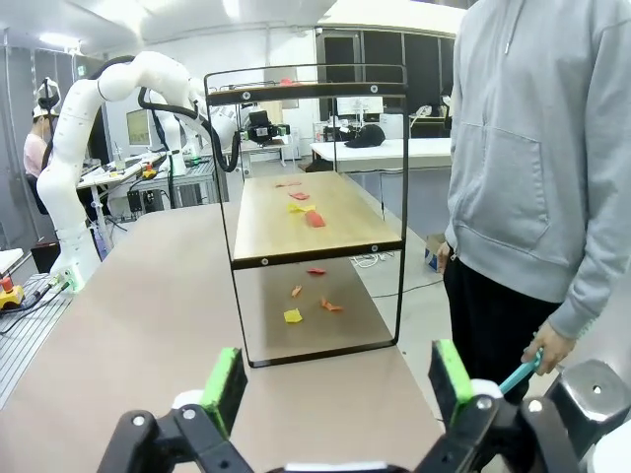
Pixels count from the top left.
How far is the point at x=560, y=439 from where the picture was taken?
around 2.6 inches
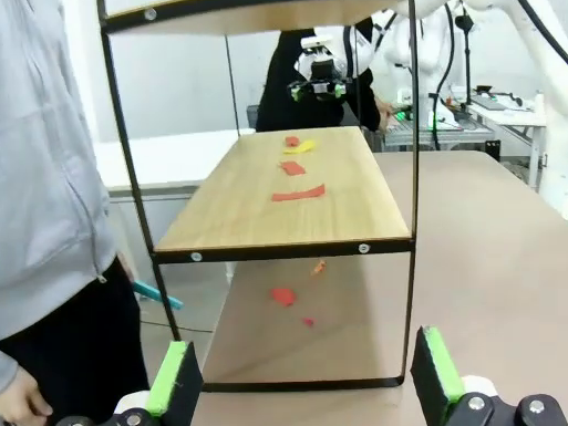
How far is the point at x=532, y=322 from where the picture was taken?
around 15.4 inches
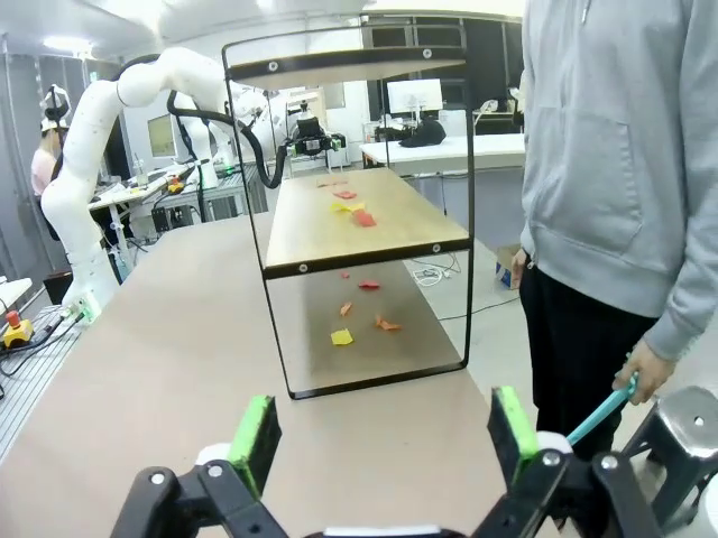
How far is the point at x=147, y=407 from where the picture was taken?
around 17.7 inches
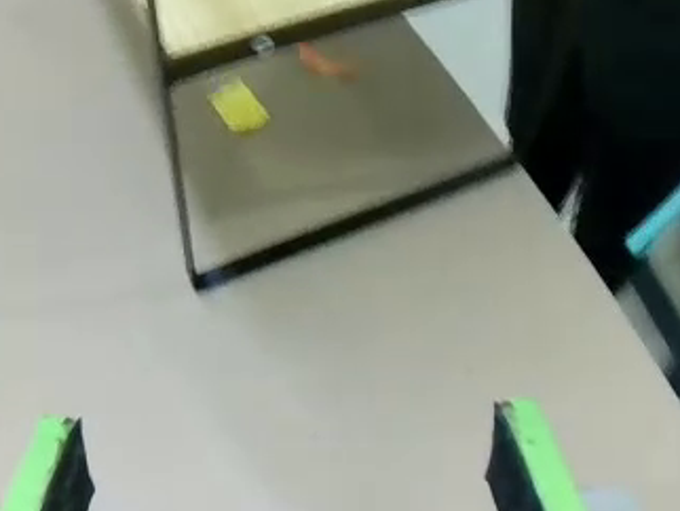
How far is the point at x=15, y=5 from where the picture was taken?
around 19.7 inches
